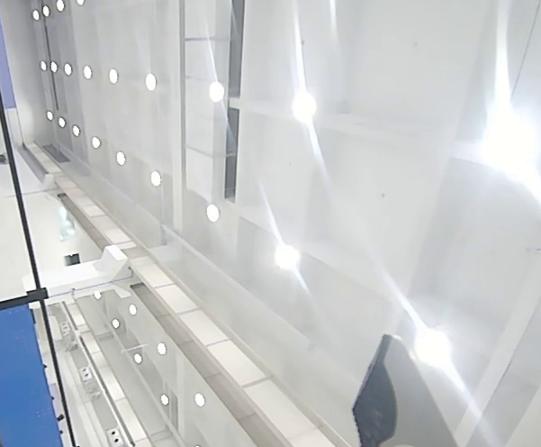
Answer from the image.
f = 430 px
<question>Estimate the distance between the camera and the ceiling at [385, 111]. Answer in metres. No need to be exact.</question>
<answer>4.5 metres</answer>
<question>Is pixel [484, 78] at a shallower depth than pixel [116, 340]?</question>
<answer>yes</answer>
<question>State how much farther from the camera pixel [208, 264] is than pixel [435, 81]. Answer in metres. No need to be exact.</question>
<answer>2.5 metres</answer>
